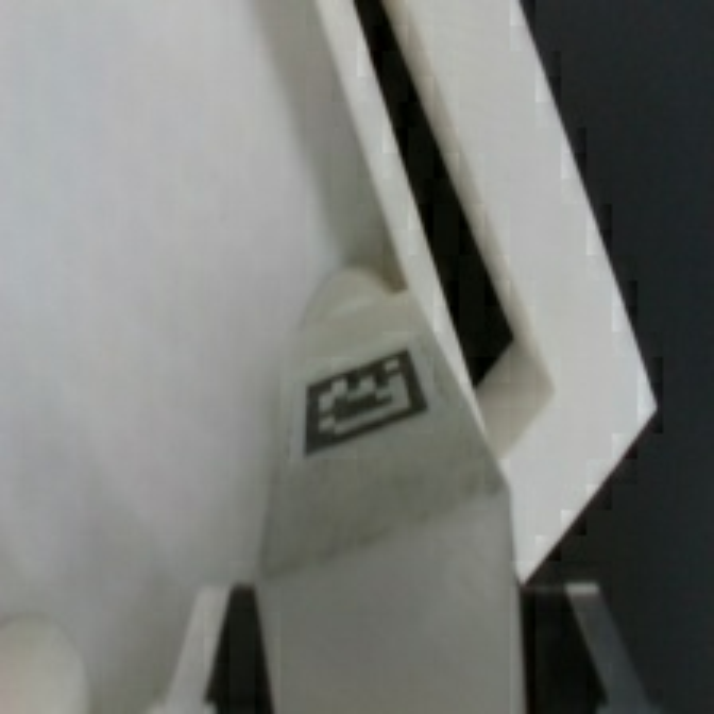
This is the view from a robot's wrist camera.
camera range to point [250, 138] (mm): 135
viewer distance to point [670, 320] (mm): 153
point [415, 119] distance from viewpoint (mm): 138
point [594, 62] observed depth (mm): 141
